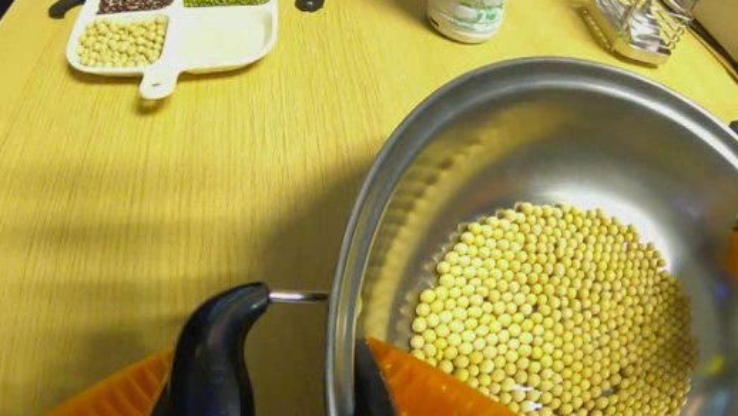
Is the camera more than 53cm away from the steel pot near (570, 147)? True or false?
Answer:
False
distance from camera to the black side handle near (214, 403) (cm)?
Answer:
~10.3cm
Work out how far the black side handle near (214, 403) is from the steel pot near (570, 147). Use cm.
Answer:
~23.0cm
